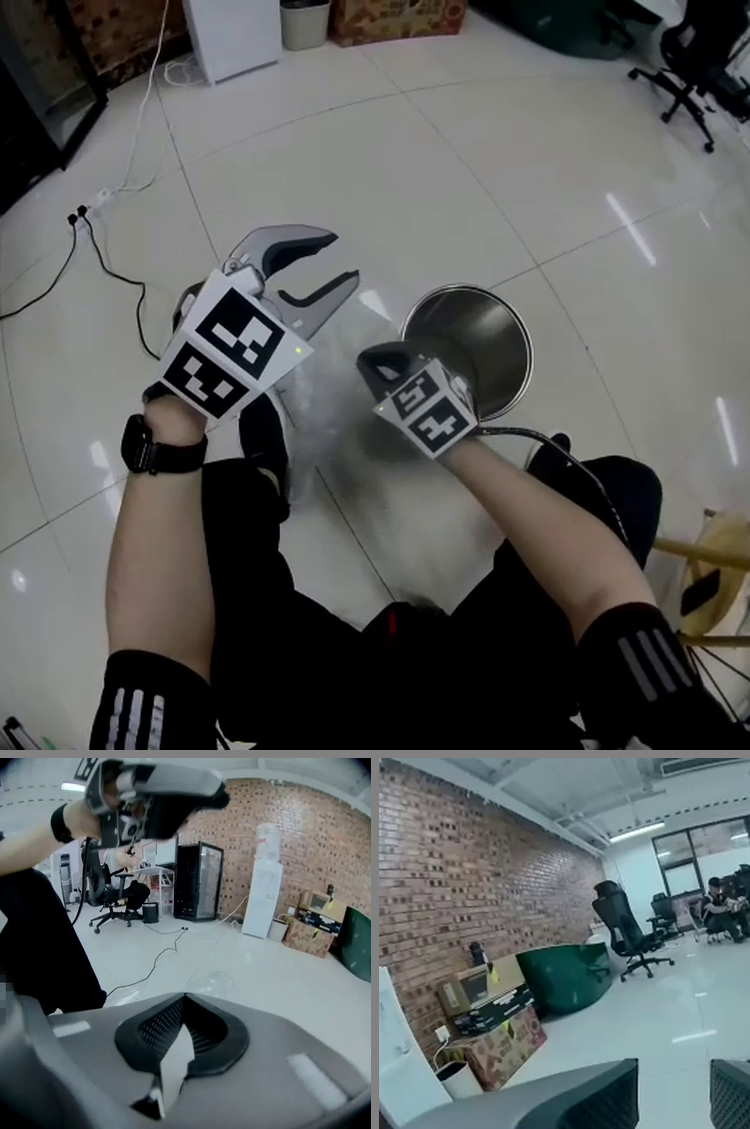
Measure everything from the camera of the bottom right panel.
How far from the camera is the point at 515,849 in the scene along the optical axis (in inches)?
105.63

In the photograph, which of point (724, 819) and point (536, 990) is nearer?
point (536, 990)

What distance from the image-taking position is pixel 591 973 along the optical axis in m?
2.163

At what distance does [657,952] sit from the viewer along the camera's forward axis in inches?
128.31

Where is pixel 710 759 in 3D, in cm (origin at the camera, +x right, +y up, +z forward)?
(159.4, 257.3, 200.1)

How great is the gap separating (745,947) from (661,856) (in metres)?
3.193

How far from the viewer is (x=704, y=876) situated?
392.3 cm

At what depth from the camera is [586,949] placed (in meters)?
2.200

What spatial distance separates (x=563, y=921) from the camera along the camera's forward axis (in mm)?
3207

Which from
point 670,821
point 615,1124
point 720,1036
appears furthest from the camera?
point 670,821

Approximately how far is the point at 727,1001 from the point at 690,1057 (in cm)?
54.0

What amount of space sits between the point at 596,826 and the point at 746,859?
3258mm

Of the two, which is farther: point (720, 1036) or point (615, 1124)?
point (720, 1036)

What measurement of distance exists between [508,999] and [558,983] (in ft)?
1.726

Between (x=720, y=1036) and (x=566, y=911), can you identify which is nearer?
(x=720, y=1036)

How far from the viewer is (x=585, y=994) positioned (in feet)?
6.784

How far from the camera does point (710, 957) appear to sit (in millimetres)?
2041

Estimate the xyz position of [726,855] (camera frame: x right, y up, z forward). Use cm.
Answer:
(324.0, 206.1, 361.7)

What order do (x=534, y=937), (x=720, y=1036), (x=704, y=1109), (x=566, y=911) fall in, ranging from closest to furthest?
1. (x=704, y=1109)
2. (x=720, y=1036)
3. (x=534, y=937)
4. (x=566, y=911)

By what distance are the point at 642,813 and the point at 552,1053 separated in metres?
4.207

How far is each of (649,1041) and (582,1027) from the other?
0.681 m

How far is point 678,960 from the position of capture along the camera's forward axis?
2441 millimetres

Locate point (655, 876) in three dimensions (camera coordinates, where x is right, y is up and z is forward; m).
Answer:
(1.894, 1.532, 4.450)
